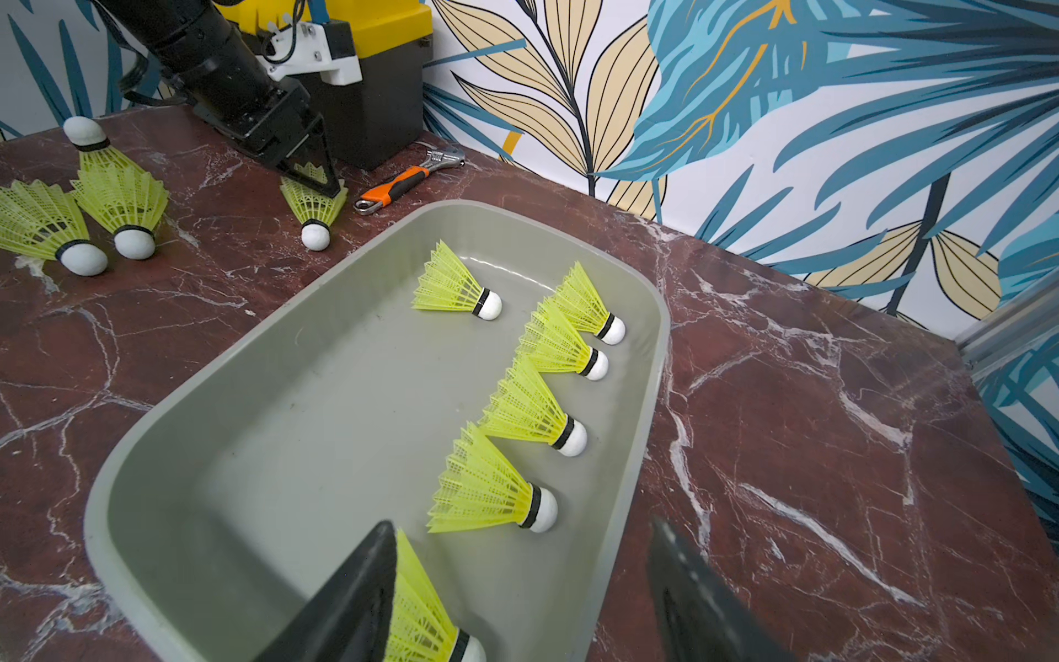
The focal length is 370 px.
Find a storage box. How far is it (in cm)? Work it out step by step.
Pixel: (229, 367)
Opposite edges: (128, 431), (648, 431)
Size in the image = 648 - 128 = 520 px
Physical size ~ 29.9 cm
Depth = focal length * physical size / size in the image = 370 * 29.9 / 520 = 21.3 cm
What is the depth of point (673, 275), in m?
0.463
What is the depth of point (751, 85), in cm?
43.7
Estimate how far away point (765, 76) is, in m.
0.426
